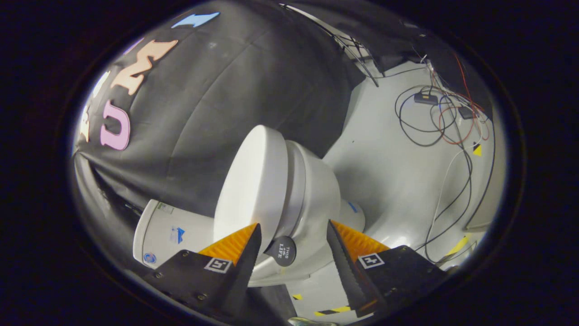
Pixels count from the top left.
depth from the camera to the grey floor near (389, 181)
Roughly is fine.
approx. 456 millimetres
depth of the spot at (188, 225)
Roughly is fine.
approx. 403 millimetres
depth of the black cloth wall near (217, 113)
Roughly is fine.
approx. 532 millimetres
